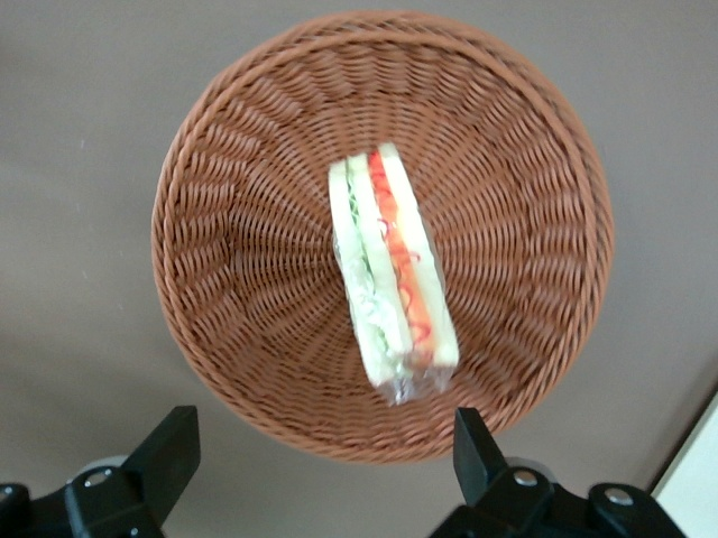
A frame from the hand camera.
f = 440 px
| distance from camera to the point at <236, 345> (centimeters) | 31.6 |
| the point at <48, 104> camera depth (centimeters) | 31.2 |
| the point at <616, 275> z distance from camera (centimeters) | 32.9 |
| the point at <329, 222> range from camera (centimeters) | 30.5 |
